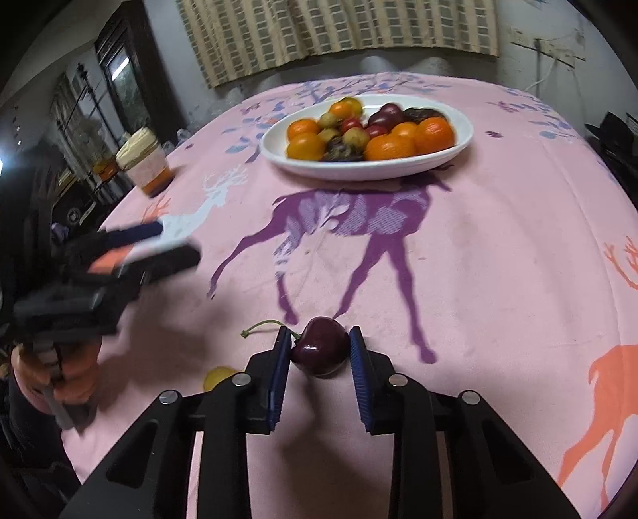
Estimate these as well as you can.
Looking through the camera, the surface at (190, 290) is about 18.8 centimetres away.
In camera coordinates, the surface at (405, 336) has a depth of 12.6 centimetres.
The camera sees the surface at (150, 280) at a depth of 10.4 centimetres.
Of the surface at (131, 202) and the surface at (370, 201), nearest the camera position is the surface at (370, 201).
